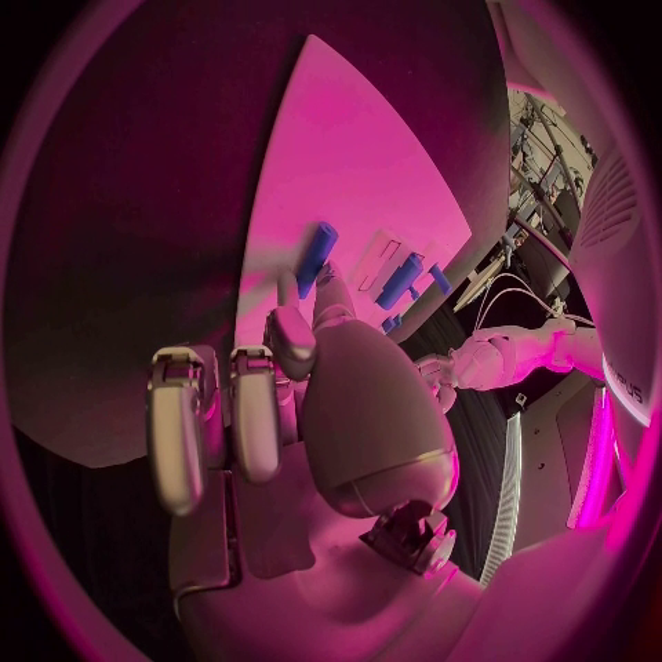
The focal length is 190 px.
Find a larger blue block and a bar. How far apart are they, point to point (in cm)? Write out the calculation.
Larger blue block: at (400, 280), depth: about 18.9 cm
Bar: at (316, 254), depth: about 12.7 cm
Offset in the image plane: about 8.8 cm
Depth offset = 18.9 - 12.7 = 6.2 cm
Total distance = sqrt(offset in the image plane^2 + depth offset^2) = sqrt(8.8^2 + 6.2^2) = 10.8 cm
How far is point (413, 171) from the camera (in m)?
0.121
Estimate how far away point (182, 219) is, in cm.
7.1
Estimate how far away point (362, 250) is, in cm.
16.2
